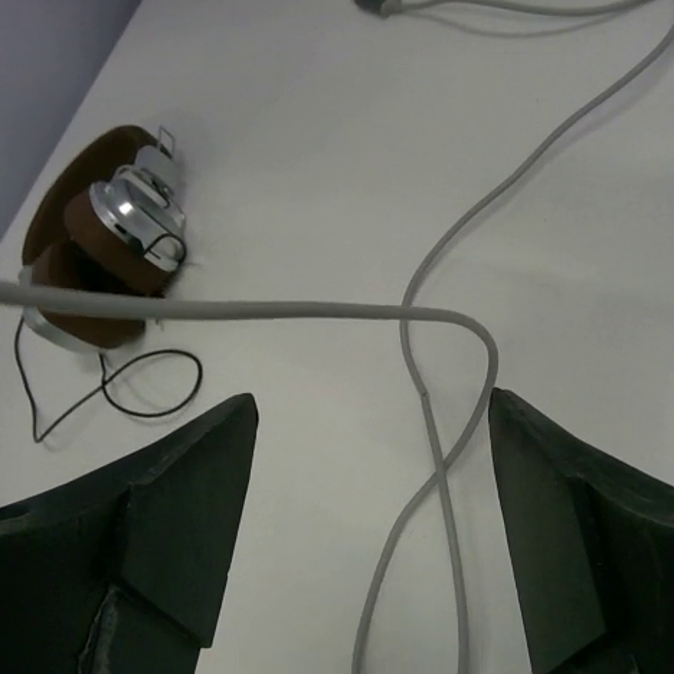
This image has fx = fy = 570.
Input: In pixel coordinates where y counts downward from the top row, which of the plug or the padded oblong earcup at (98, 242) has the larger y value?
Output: The padded oblong earcup
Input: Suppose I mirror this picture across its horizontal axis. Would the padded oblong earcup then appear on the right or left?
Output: Left
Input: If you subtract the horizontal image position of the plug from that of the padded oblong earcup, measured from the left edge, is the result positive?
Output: No
